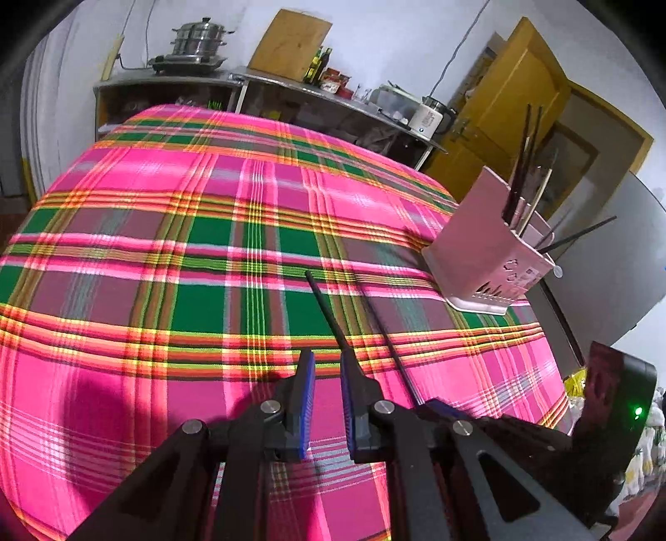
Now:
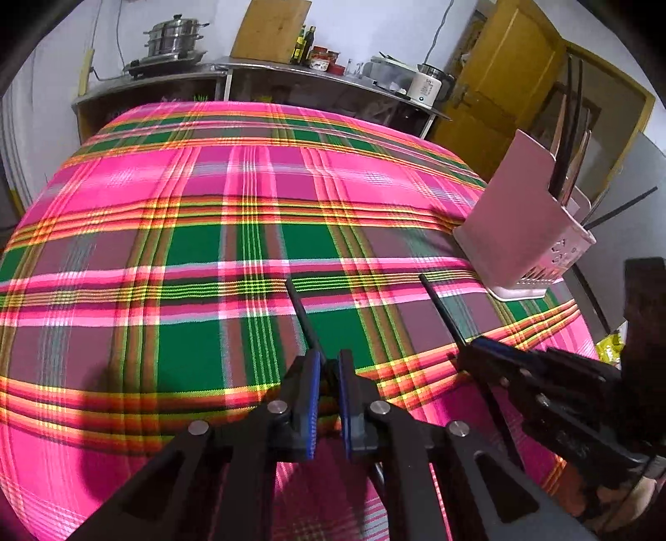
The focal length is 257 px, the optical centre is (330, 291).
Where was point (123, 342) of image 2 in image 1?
[147, 292]
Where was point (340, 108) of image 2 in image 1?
[343, 130]
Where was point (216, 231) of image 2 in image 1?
[228, 224]
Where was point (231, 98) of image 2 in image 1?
[243, 109]
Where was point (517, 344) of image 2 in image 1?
[468, 346]
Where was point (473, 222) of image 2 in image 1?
[439, 242]
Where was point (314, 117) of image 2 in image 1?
[317, 141]
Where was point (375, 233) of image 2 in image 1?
[352, 243]
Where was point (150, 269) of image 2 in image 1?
[174, 243]
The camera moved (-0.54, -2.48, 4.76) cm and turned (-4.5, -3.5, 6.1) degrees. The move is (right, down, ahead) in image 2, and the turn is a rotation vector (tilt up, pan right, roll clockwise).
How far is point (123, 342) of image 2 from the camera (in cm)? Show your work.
Same point in image 1: (147, 292)
Lens distortion: too large to triangulate
Depth by eye ≈ 9.9 cm
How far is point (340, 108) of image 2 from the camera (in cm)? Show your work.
Same point in image 1: (343, 130)
Lens distortion: too large to triangulate
Depth by eye ≈ 120.8 cm
